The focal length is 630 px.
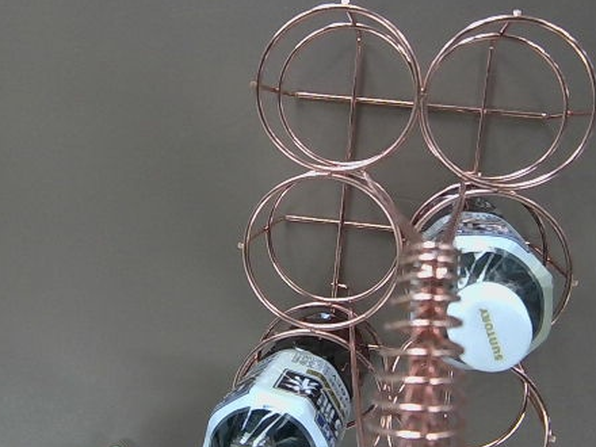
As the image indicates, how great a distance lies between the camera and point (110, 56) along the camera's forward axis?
17.76 inches

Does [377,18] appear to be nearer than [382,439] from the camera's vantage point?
No

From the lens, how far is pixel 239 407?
30.4 cm

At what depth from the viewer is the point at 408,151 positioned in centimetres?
42.8

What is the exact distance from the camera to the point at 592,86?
0.402m

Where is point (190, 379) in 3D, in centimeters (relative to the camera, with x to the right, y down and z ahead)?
(-8.0, 11.7, 47.7)

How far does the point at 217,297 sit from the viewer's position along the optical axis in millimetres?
464

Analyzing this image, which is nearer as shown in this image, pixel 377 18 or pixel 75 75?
pixel 377 18

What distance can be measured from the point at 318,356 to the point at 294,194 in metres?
0.131

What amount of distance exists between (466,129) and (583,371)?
184 millimetres

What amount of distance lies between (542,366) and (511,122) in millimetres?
169

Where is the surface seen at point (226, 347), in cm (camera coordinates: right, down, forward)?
(-5.2, 9.1, 46.9)

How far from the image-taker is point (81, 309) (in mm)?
482

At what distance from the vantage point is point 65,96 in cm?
46.1

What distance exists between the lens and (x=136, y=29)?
0.445 metres

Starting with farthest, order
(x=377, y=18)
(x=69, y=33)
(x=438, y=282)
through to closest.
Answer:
1. (x=69, y=33)
2. (x=377, y=18)
3. (x=438, y=282)

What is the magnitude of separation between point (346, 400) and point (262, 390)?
6.0 centimetres

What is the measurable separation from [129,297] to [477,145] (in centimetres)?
27.4

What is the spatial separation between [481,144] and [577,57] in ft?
0.268

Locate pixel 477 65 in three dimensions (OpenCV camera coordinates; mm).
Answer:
(119, -105, 413)

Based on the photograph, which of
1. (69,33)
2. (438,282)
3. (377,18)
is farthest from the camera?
(69,33)

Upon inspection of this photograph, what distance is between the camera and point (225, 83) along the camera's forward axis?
441mm

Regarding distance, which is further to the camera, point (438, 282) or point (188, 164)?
point (188, 164)
